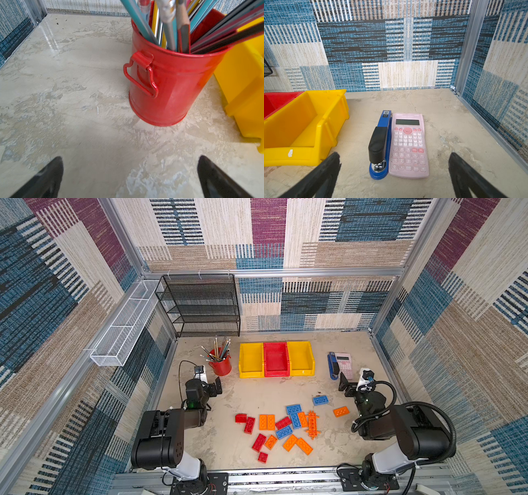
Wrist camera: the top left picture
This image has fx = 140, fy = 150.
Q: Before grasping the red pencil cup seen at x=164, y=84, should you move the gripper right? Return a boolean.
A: True
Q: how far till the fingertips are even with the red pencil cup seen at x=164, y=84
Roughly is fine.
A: 2 inches.
